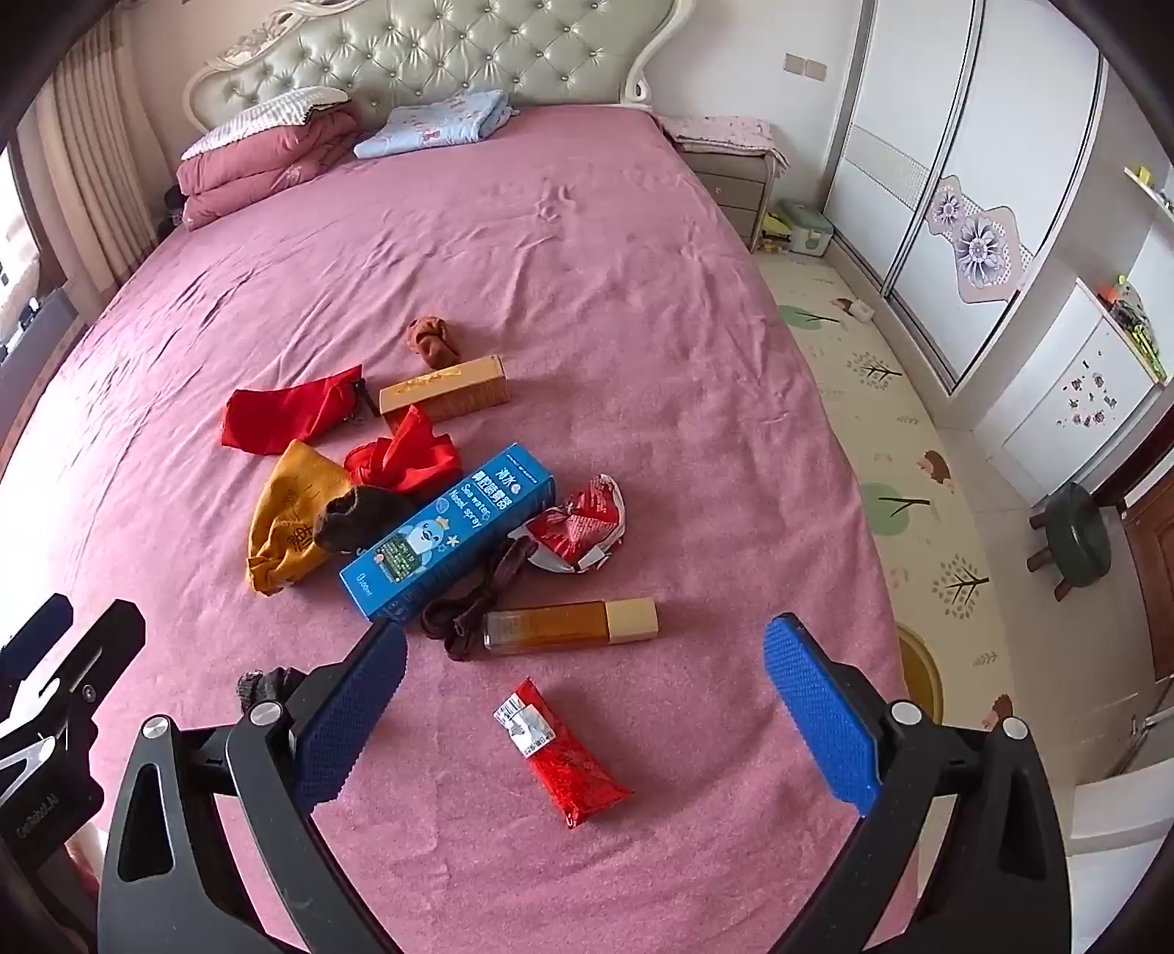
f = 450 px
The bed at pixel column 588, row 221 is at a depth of 66.2 centimeters.
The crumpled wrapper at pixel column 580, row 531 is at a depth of 33.5 centimeters.
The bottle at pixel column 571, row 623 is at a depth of 30.0 centimeters.
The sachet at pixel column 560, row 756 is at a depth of 25.3 centimeters.
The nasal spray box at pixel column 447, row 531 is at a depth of 31.3 centimeters.
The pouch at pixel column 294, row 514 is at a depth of 33.1 centimeters.
